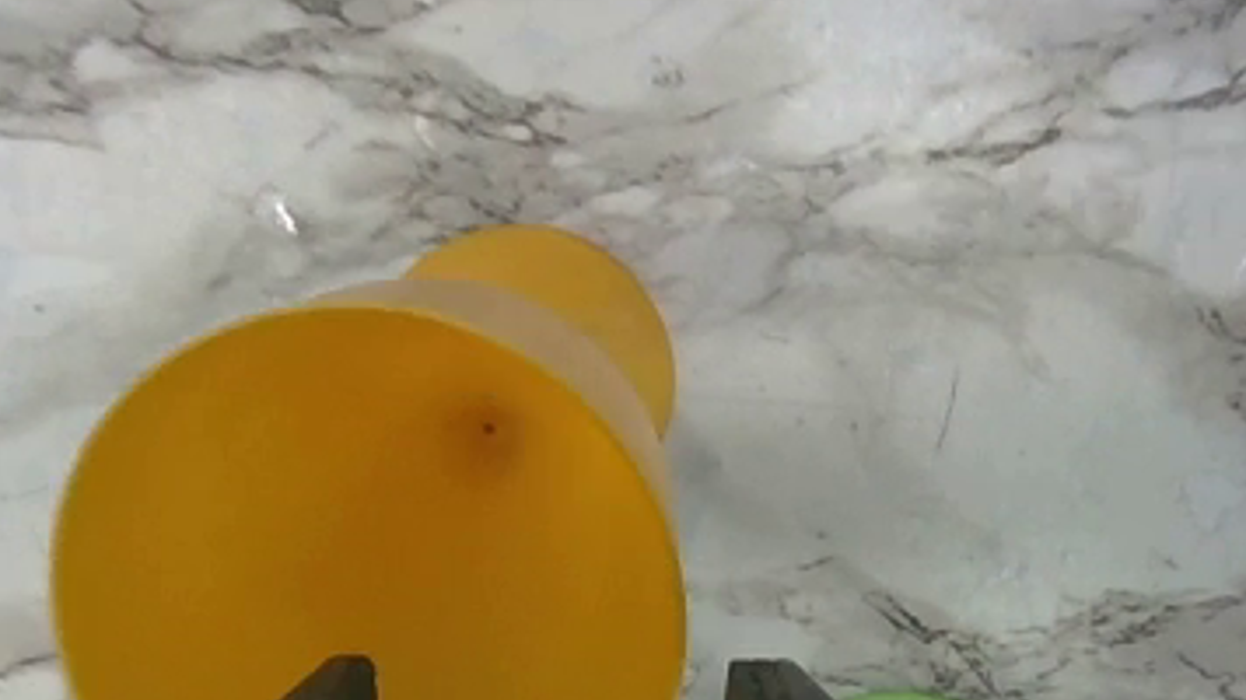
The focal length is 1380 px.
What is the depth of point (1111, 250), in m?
0.319
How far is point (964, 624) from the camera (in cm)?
34.6
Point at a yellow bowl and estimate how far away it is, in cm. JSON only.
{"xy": [505, 453], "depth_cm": 27.5}
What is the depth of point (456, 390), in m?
0.275
